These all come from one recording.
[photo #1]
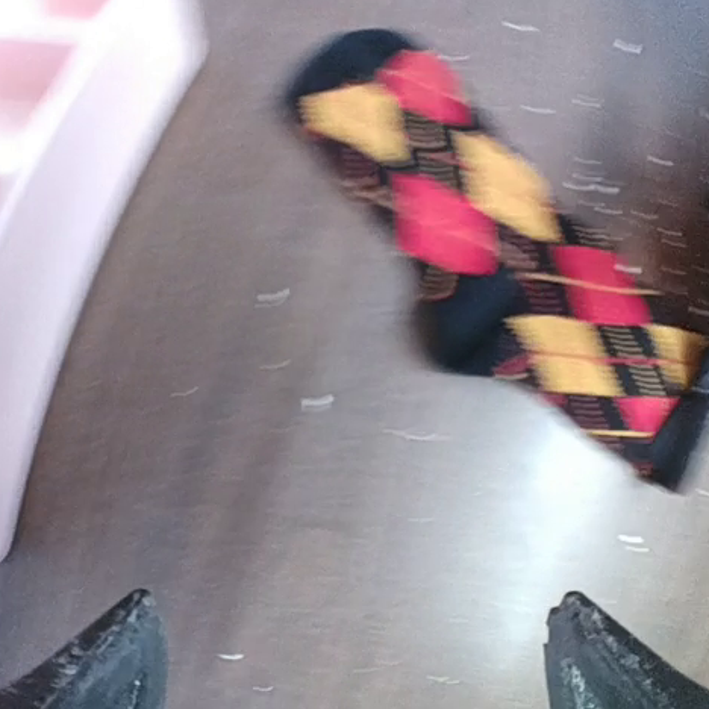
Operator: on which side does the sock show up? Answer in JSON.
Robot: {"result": "right"}
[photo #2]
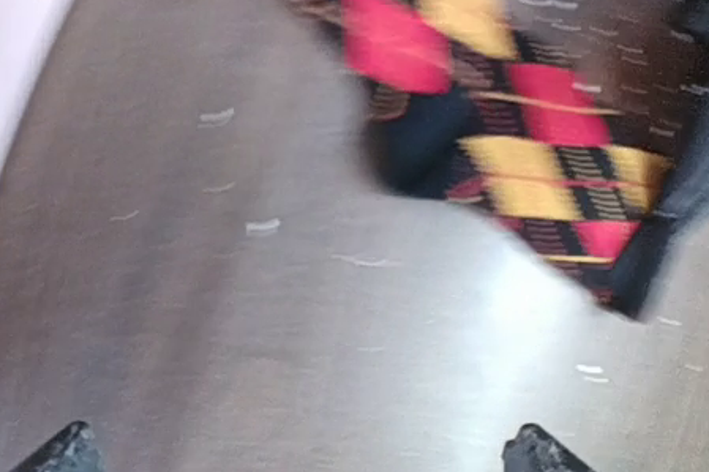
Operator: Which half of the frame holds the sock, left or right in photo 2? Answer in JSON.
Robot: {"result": "right"}
